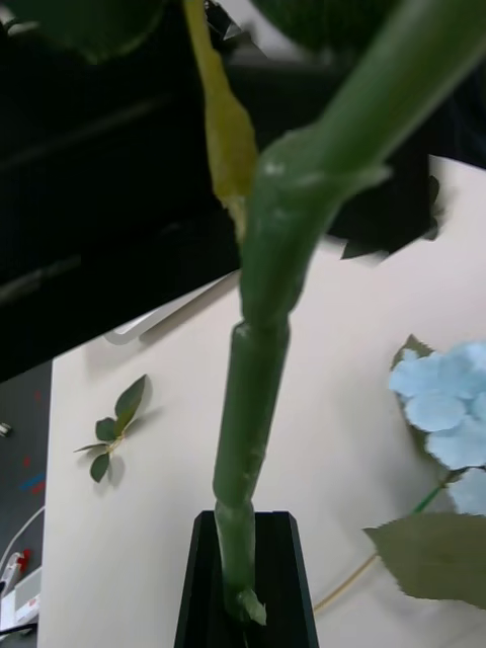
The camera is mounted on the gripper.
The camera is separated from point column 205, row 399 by 19.6 inches.
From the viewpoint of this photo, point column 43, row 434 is 72.4 inches away.
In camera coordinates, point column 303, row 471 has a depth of 15.0 inches.
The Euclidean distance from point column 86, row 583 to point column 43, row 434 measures 64.2 inches.
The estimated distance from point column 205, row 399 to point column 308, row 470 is 6.6 inches.
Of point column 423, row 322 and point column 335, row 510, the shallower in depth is point column 335, row 510.
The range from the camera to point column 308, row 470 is 14.9 inches.
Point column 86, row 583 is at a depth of 16.2 inches.
